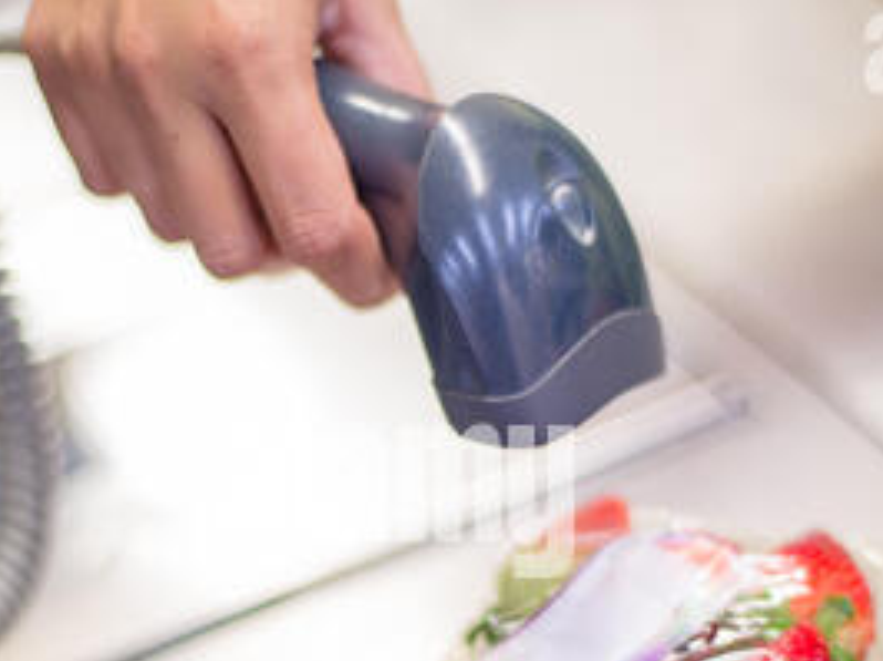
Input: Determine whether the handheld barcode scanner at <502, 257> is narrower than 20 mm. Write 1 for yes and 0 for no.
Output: 0
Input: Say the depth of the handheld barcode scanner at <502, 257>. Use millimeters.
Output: About 661 mm
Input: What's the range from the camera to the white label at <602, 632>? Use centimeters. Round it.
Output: About 74 cm
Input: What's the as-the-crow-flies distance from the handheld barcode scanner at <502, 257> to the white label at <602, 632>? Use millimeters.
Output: About 128 mm
